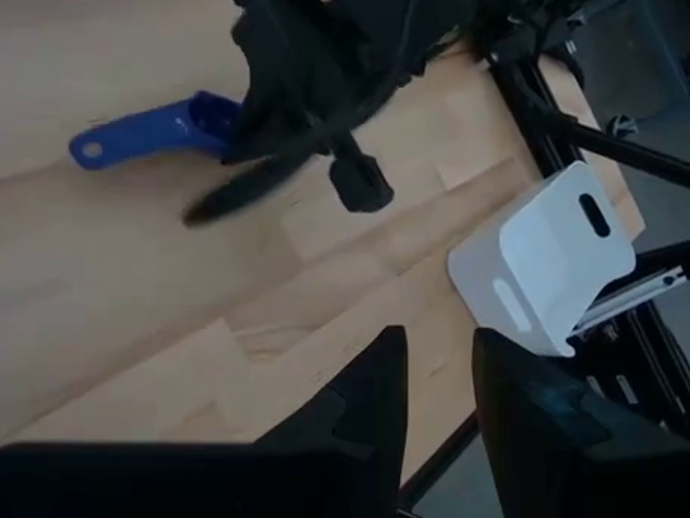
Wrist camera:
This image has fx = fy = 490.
Input: Distance between point column 588, row 440 and point column 435, row 85 please
In cm, please. A rough figure will do.
Output: Approx. 53 centimetres
Input: Looking at this photo, what's the depth of point column 666, row 49? In cm, please. A rough figure will do.
Output: Approx. 200 centimetres
Input: Can you tell if point column 444, row 259 is more than 80 centimetres away from the camera?
Output: No
Input: Point column 385, row 417 — depth? In cm, please. A rough figure will do.
Output: Approx. 7 centimetres
Input: distance camera point column 435, row 85
In cm, please. A rough figure will do.
Output: Approx. 54 centimetres
Input: closer to camera: point column 438, row 399 or point column 508, row 126?
Output: Point column 438, row 399
Input: Checking: how far is point column 588, row 440 from my camera right now? In cm, please. A rough figure will do.
Output: Approx. 6 centimetres
